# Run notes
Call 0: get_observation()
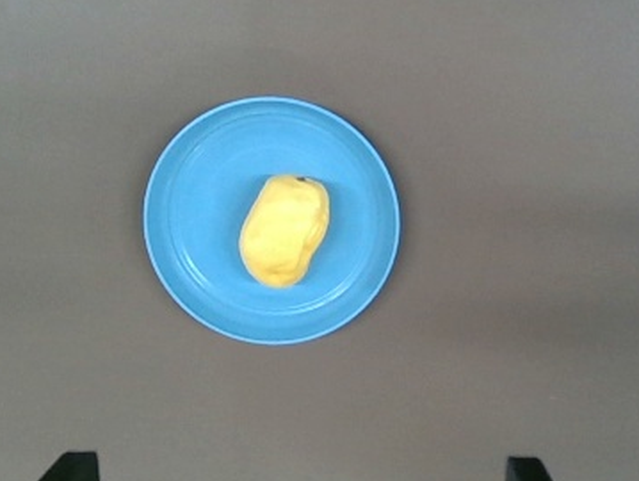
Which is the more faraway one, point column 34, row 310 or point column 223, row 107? point column 34, row 310
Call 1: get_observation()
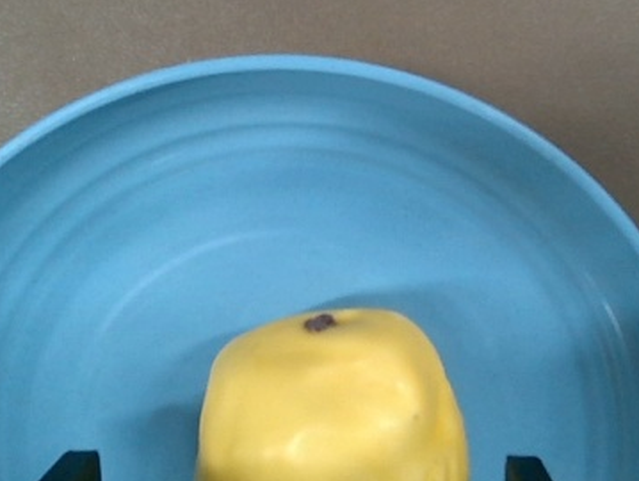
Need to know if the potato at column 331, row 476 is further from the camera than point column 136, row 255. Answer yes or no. No
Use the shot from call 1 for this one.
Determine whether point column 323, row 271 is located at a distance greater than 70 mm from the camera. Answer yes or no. Yes
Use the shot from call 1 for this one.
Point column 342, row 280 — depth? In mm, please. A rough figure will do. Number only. 170
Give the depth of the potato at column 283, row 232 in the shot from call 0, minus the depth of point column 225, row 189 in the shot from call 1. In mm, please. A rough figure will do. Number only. 346
